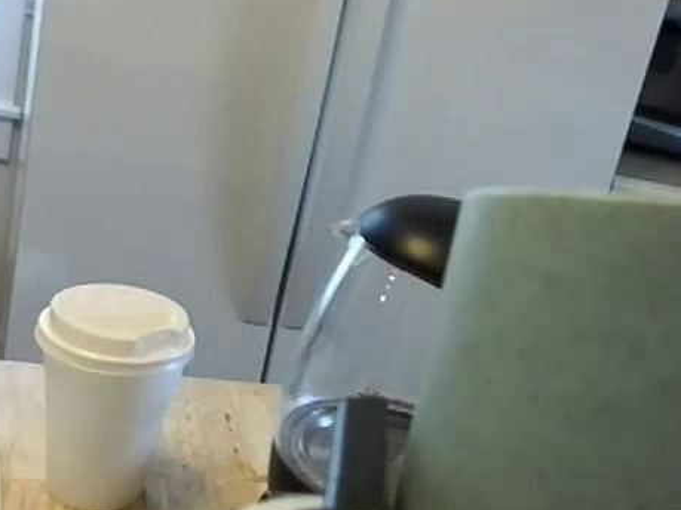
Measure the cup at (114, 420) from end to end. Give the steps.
Actual size ≈ 13.6 cm
Edge pixels: (114, 285), (114, 509)
Size in the image = 509 − 285 = 224 px
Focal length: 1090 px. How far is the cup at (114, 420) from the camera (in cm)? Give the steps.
Depth = focal length × actual size ÷ size in the image = 1090 × 13.6 ÷ 224 = 66.2 cm
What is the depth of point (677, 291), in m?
0.131
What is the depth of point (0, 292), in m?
2.404
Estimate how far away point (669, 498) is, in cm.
12.9
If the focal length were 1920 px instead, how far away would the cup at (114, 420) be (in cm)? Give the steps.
Depth = focal length × actual size ÷ size in the image = 1920 × 13.6 ÷ 224 = 116.6 cm
